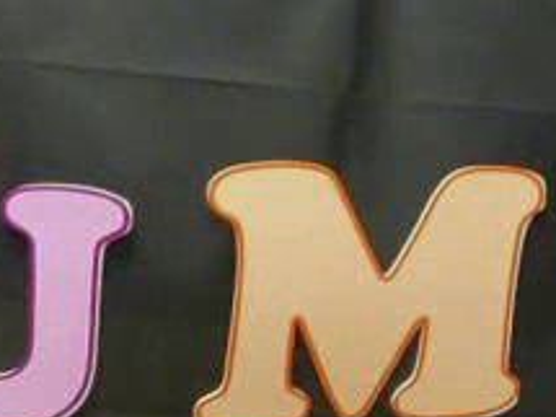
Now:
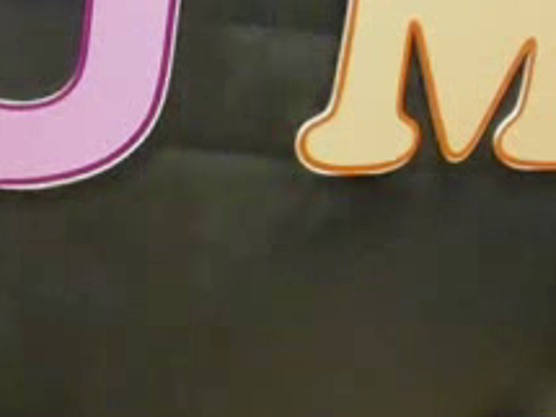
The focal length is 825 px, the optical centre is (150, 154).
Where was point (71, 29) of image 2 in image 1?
[22, 324]
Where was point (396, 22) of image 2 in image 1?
[279, 319]
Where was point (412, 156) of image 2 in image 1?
out of view
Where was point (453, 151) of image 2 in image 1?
[348, 414]
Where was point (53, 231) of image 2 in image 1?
out of view
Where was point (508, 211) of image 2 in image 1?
out of view
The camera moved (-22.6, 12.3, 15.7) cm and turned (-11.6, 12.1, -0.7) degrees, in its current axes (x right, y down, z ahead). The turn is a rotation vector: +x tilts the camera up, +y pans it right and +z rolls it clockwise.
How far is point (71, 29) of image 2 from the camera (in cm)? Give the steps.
In image 1: (22, 324)
Lens distortion: too large to triangulate
Estimated depth ~ 58.8 cm
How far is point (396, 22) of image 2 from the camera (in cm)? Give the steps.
In image 1: (279, 319)
Lens distortion: too large to triangulate
Estimated depth ~ 61.4 cm
